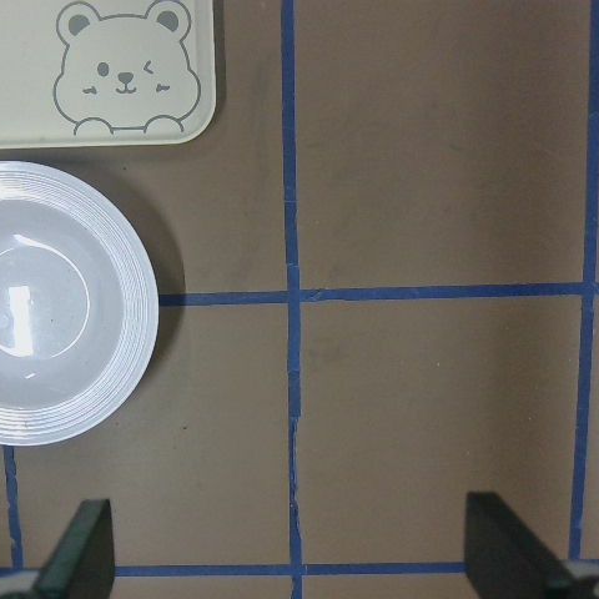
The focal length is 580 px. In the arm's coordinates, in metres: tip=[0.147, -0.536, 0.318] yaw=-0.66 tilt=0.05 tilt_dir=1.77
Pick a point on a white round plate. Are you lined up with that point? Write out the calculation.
White round plate: at (16, 300)
Going straight down, the gripper lands at: (273, 346)
Error right in the image ≈ -0.209 m
Error up in the image ≈ 0.043 m
Image right, in the arm's axes = (cos(yaw), sin(yaw)) = (cos(-0.66), sin(-0.66)) = (0.790, -0.613)
Image up, in the arm's axes = (-sin(yaw), cos(yaw)) = (0.613, 0.790)
Move = error right × image right + error up × image up = -0.209 × (0.790, -0.613) + 0.043 × (0.613, 0.790) = (-0.139, 0.162) m
New position = tip + move = (0.147, -0.536) + (-0.139, 0.162) = (0.008, -0.374) m
Length of the move = √((-0.139)² + 0.162²) = 0.213 m
Lined up (within 0.02 m)? 0.213 ≥ 0.02, so no
